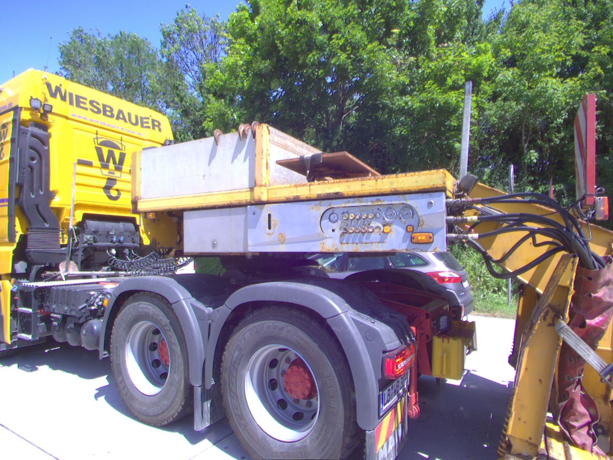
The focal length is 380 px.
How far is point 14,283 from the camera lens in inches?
175

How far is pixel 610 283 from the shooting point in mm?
1737

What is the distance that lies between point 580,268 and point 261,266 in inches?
89.5

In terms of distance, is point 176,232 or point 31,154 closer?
point 176,232

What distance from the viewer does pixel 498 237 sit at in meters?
1.96

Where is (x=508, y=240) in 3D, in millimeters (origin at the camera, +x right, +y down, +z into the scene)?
(1152, 58, 2162)

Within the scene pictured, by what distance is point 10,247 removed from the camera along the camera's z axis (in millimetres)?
4458

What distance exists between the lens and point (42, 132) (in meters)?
4.73

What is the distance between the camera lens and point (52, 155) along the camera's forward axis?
4825 millimetres

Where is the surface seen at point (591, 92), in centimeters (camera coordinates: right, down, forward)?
(116, -54, 156)

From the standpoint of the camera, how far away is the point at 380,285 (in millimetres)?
3765

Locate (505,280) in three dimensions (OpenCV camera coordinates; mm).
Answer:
(1018, 250, 1941)

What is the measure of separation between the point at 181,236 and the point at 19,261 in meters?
2.81

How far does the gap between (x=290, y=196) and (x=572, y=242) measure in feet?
4.83

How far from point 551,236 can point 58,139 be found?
551 cm

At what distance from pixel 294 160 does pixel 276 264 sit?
0.95 metres

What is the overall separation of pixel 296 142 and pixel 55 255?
154 inches

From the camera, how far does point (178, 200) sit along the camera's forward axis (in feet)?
9.11

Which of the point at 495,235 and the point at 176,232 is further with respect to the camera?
the point at 176,232

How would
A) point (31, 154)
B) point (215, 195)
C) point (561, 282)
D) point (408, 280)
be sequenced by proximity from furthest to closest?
point (31, 154), point (408, 280), point (215, 195), point (561, 282)

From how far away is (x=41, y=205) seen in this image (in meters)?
4.64

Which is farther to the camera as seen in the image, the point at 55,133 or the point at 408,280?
the point at 55,133

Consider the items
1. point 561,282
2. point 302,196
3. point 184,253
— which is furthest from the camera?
point 184,253
